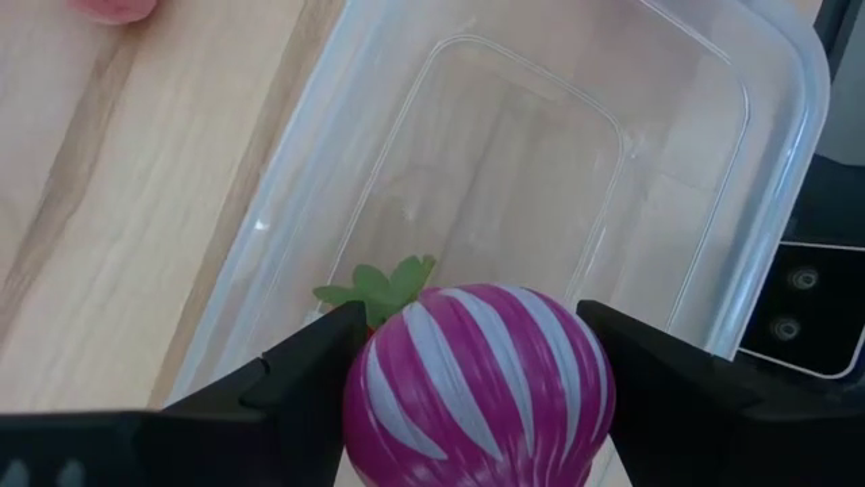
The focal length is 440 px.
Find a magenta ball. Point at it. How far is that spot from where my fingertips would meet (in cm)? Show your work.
Where the fingertips would meet: at (476, 324), depth ≈ 11.0 cm
Magenta ball: at (479, 407), depth ≈ 6.8 cm
Forward = object depth − fingertip depth = 6.8 − 11.0 = -4.2 cm
Right of the fingertips ≈ -0.3 cm
Down from the fingertips ≈ 0.6 cm
Distance = √(forward² + right² + down²) = √((-4.2)² + (-0.3)² + 0.6²) = 4.3 cm
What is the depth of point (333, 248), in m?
0.143
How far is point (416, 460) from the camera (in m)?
0.068
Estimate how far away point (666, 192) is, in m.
0.168
